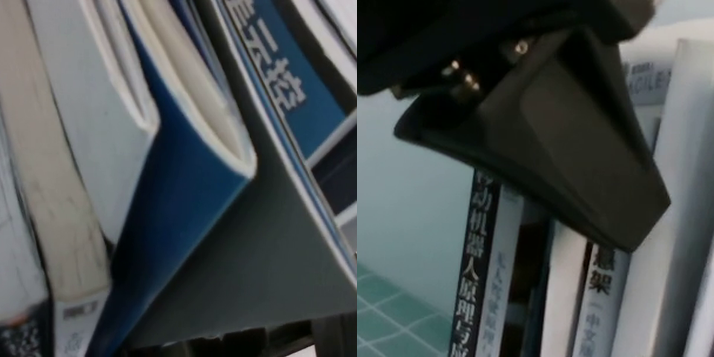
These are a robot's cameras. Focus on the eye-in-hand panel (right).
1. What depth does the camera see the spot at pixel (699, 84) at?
The estimated depth of the spot at pixel (699, 84) from the camera is 20.0 centimetres.
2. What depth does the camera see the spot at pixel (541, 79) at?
The estimated depth of the spot at pixel (541, 79) from the camera is 16.5 centimetres.
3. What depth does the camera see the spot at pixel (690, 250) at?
The estimated depth of the spot at pixel (690, 250) from the camera is 21.7 centimetres.
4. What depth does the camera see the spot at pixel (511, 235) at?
The estimated depth of the spot at pixel (511, 235) from the camera is 25.9 centimetres.
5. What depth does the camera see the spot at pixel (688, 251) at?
The estimated depth of the spot at pixel (688, 251) from the camera is 21.7 centimetres.
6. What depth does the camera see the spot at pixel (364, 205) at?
The estimated depth of the spot at pixel (364, 205) from the camera is 74.2 centimetres.
